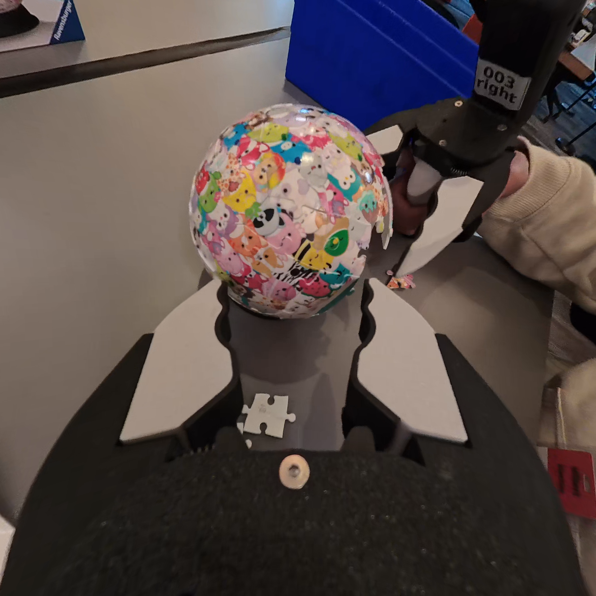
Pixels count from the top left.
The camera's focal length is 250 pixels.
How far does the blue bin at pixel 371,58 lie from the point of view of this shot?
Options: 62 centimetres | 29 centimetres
29 centimetres
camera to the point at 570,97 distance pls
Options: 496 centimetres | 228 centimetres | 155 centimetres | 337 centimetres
337 centimetres
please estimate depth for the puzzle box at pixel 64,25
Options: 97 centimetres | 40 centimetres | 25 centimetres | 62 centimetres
25 centimetres
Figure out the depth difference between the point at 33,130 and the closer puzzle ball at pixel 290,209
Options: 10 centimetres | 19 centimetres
10 centimetres
